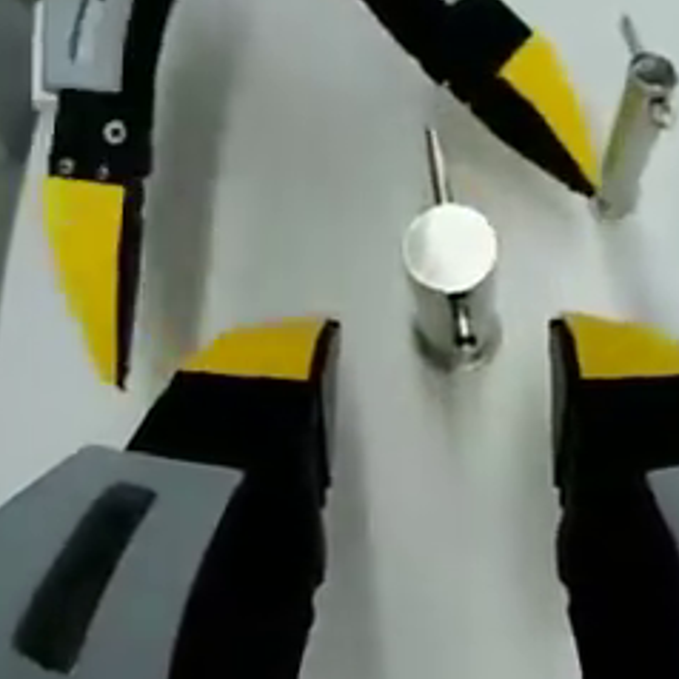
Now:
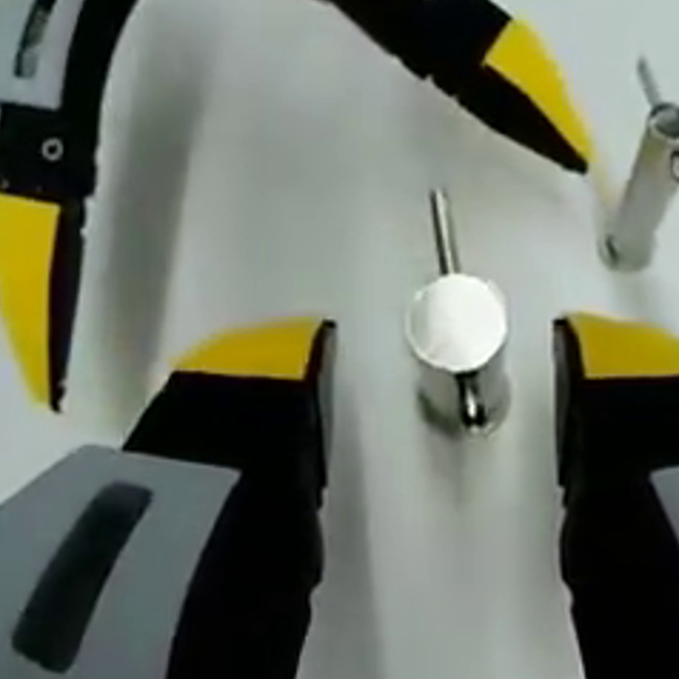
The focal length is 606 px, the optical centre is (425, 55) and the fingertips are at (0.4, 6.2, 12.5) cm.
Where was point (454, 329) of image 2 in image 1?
[448, 254]
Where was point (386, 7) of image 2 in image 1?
[411, 9]
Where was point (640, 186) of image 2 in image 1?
[624, 137]
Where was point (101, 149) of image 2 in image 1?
[155, 128]
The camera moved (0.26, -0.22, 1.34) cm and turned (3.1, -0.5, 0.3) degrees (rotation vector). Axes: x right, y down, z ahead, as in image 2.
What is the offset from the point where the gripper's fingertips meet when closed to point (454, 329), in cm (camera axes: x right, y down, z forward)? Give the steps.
Match in image 1: (448, 254)
Lens distortion: too large to triangulate
Depth by eye ~ 9.9 cm
Right of the camera ~ 0.5 cm
Down from the camera ~ 4.8 cm
From the fingertips = (right, down, depth) - fingertips = (0.5, 4.8, 9.9) - (0.4, 6.2, 12.5) = (0.1, -1.4, -2.6) cm
Would the fingertips close on that exact spot? maybe
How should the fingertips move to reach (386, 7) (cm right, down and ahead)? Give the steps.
Match in image 1: (411, 9)
Lens distortion: too large to triangulate
Depth by eye ~ 17.7 cm
Right of the camera = (x - centre x) * depth / focal length = (386 - 425) * 17.7 / 606 = -1.1 cm
Down from the camera = (y - centre y) * depth / focal length = (7 - 55) * 17.7 / 606 = -1.4 cm
From the fingertips = (right, down, depth) - fingertips = (-1.1, -1.4, 17.7) - (0.4, 6.2, 12.5) = (-1.5, -7.6, 5.2) cm
Would the fingertips close on that exact spot? no
